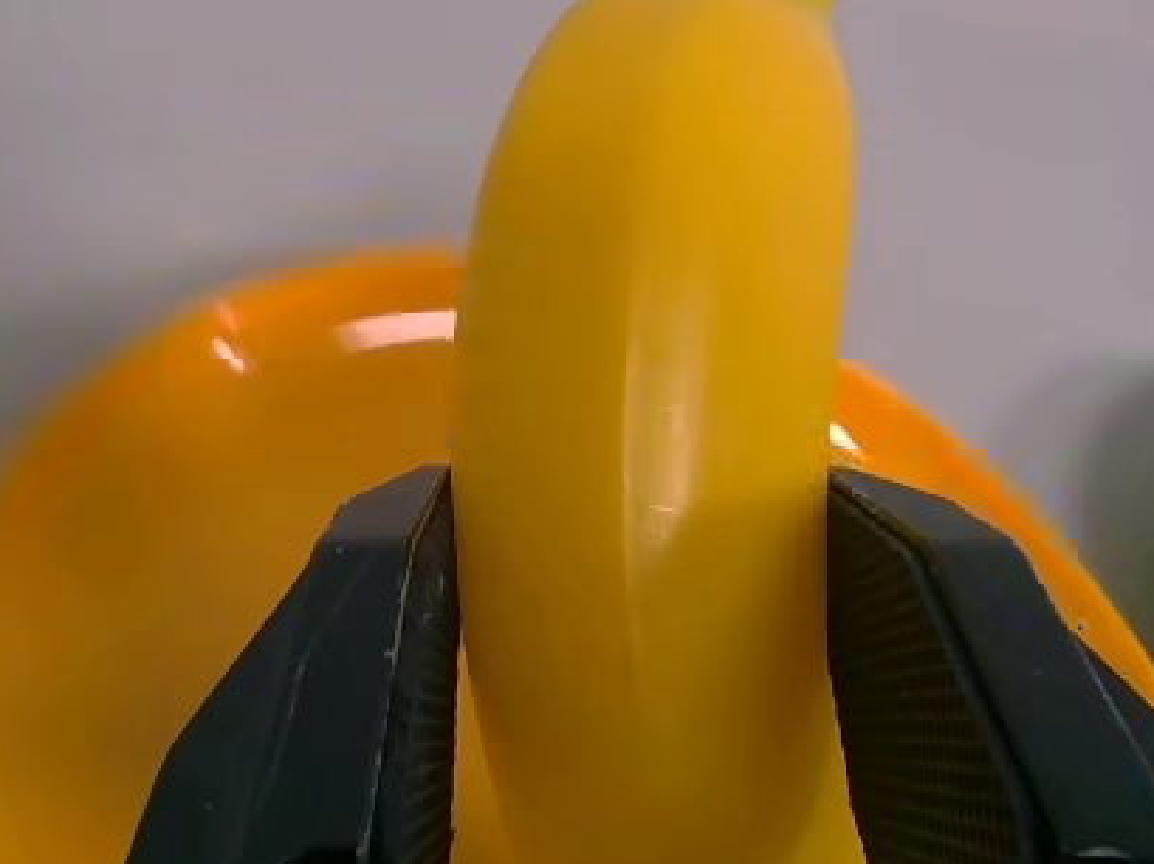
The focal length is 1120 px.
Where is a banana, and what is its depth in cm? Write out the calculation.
Location: (653, 289)
Edges: (456, 489), (825, 477)
Span in pixels = sqrt((825 - 456)**2 + (489 - 477)**2) = 369 px
Actual span ~ 3.2 cm
Distance = focal length * actual span / span in pixels = 1120 * 3.2 / 369 = 9.7 cm
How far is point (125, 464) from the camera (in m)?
0.169
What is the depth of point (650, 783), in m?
0.087
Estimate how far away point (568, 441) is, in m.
0.089
